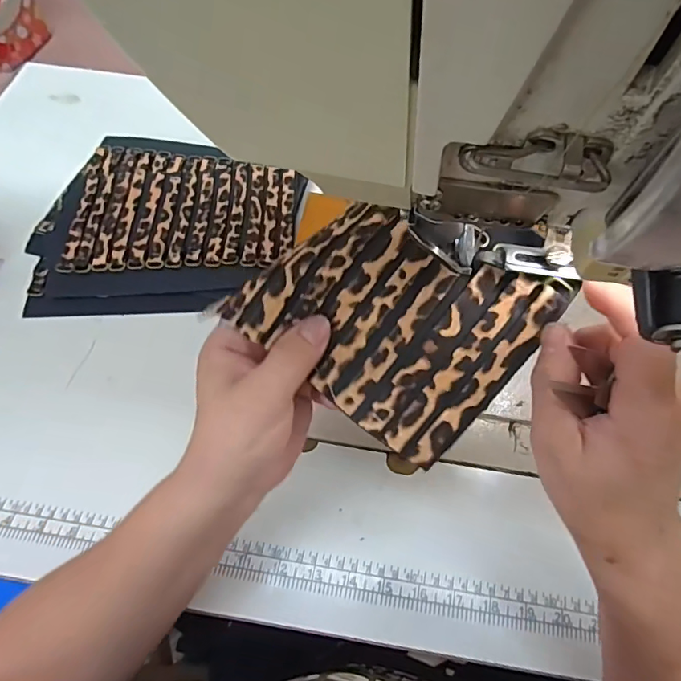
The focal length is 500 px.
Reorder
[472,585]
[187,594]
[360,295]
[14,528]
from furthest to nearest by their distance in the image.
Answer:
[14,528], [472,585], [187,594], [360,295]

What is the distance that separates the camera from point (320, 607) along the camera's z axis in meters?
0.358

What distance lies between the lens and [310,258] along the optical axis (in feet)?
0.841

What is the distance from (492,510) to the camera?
373mm

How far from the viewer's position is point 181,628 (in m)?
1.016

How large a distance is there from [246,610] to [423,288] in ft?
0.871

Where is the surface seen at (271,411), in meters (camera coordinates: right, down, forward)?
(-0.032, 0.033, 0.243)

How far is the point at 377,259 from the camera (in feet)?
0.830

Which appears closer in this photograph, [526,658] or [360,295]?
[360,295]

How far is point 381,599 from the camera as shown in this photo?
0.355 m

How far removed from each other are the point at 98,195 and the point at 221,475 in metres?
0.374

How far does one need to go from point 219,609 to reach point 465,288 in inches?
11.21

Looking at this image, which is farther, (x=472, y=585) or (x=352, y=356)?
(x=472, y=585)

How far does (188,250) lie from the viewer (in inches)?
18.56

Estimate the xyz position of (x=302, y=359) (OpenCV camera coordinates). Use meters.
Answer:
(-0.017, 0.009, 0.247)

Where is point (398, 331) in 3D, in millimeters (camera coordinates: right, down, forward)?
(31, -5, 249)

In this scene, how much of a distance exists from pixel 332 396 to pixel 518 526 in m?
0.209

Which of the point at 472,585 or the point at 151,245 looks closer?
the point at 472,585

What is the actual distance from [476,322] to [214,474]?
149 millimetres

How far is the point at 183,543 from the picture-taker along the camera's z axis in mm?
272

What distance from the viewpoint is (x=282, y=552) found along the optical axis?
37.4 cm

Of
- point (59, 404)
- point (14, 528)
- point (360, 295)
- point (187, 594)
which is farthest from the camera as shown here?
point (59, 404)

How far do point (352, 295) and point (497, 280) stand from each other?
7.4 centimetres
